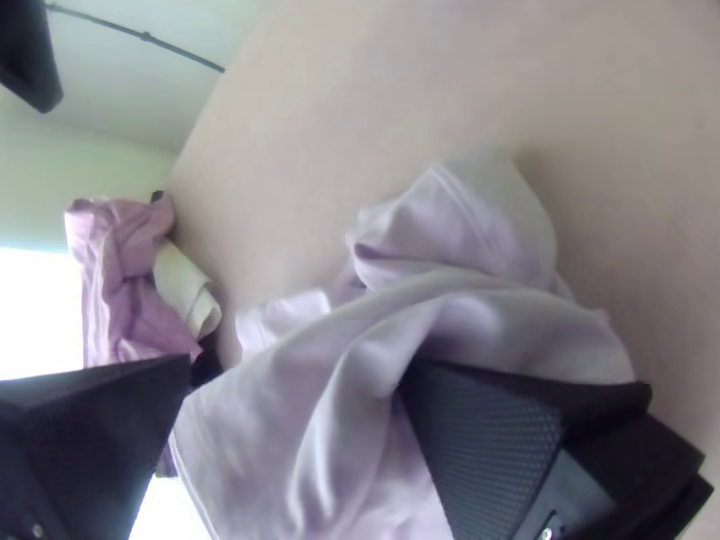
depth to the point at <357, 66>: 23.2 centimeters.
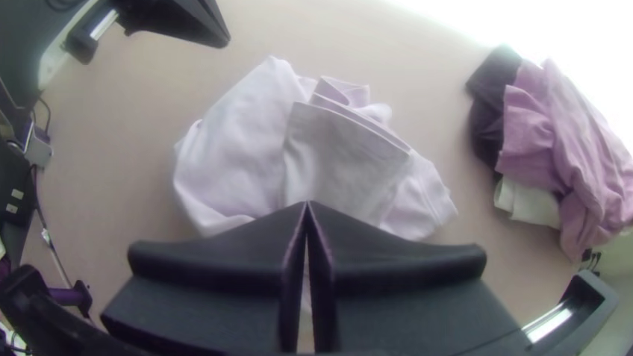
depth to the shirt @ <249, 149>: 20.7 centimeters.
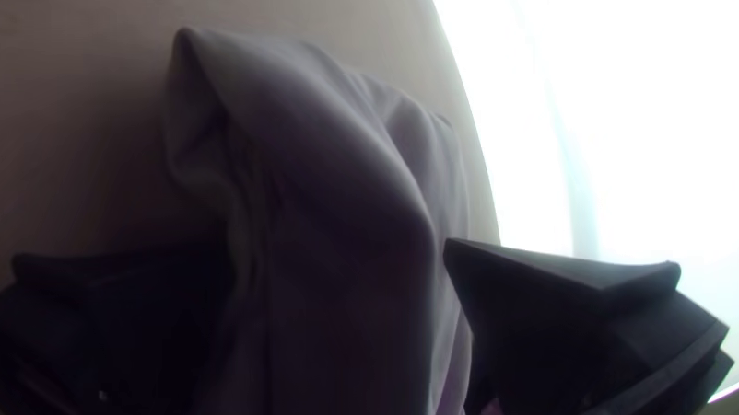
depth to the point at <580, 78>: 41.8 centimeters.
